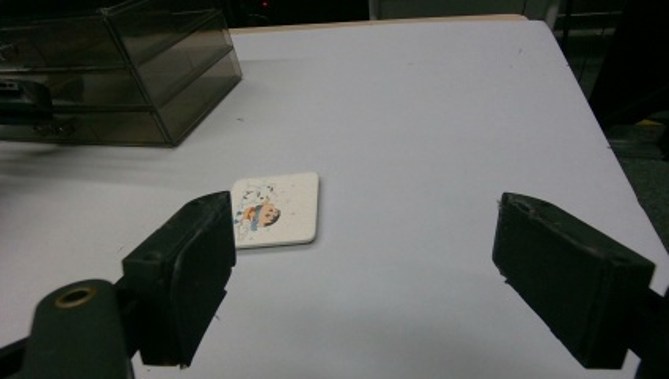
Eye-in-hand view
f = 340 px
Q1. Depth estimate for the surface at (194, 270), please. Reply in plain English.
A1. The camera is separated from the surface at (194, 270) by 70 millimeters.

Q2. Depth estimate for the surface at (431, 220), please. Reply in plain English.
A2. The camera is separated from the surface at (431, 220) by 191 millimeters.

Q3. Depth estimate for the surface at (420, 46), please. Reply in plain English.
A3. The camera is separated from the surface at (420, 46) by 380 millimeters.

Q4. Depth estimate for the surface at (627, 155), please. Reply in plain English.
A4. The camera is separated from the surface at (627, 155) by 1109 millimeters.

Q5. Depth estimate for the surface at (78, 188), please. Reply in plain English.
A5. The camera is separated from the surface at (78, 188) by 259 millimeters.

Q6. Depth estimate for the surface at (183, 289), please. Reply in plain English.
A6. The camera is separated from the surface at (183, 289) by 66 millimeters.

